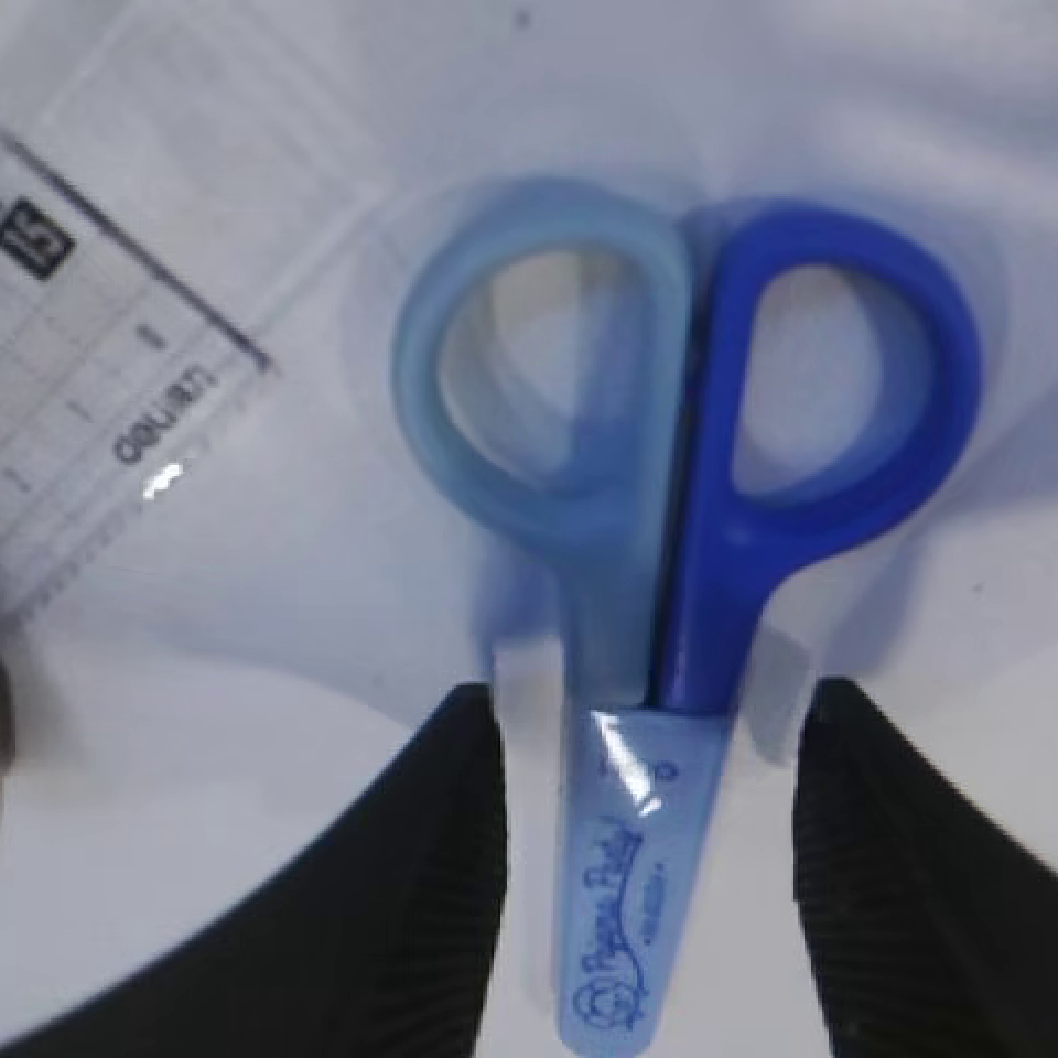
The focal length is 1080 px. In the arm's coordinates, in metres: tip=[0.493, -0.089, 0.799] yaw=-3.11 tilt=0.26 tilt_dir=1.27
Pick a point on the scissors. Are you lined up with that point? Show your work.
Scissors: pixel (664, 616)
Going straight down, the gripper lands at: (643, 715)
Gap right in the picture ≈ 0.002 m
Gap up in the picture ≈ 0.016 m
Picture right, in the arm's axes = (cos(yaw), sin(yaw)) = (cos(-3.11), sin(-3.11)) = (-1.000, -0.032)
Picture up, in the arm's axes = (-sin(yaw), cos(yaw)) = (0.032, -1.000)
Move = gap right × picture right + gap up × picture up = 0.002 × (-1.000, -0.032) + 0.016 × (0.032, -1.000) = (-0.001, -0.016) m
New position = tip + move = (0.493, -0.089) + (-0.001, -0.016) = (0.492, -0.105) m
Distance to move = √((-0.001)² + (-0.016)²) = 0.016 m
Lined up (within 0.02 m)? 0.016 < 0.02, so yes
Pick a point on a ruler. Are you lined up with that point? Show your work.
Ruler: pixel (76, 353)
Going straight down, the gripper lands at: (643, 715)
Gap right in the picture ≈ -0.046 m
Gap up in the picture ≈ 0.048 m
Picture right, in the arm's axes = (cos(yaw), sin(yaw)) = (cos(-3.11), sin(-3.11)) = (-1.000, -0.032)
Picture up, in the arm's axes = (-sin(yaw), cos(yaw)) = (0.032, -1.000)
Move = gap right × picture right + gap up × picture up = -0.046 × (-1.000, -0.032) + 0.048 × (0.032, -1.000) = (0.048, -0.047) m
New position = tip + move = (0.493, -0.089) + (0.048, -0.047) = (0.541, -0.136) m
Distance to move = √(0.048² + (-0.047)²) = 0.067 m
Lined up (within 0.02 m)? 0.067 ≥ 0.02, so no
